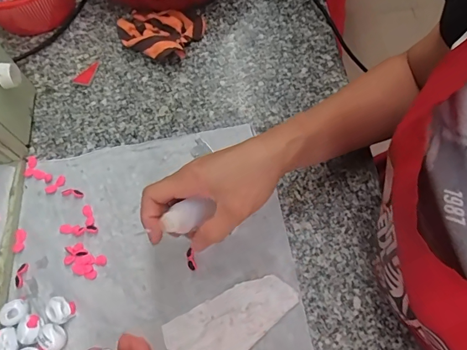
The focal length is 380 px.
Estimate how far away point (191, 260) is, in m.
0.379
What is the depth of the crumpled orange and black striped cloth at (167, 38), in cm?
50.0
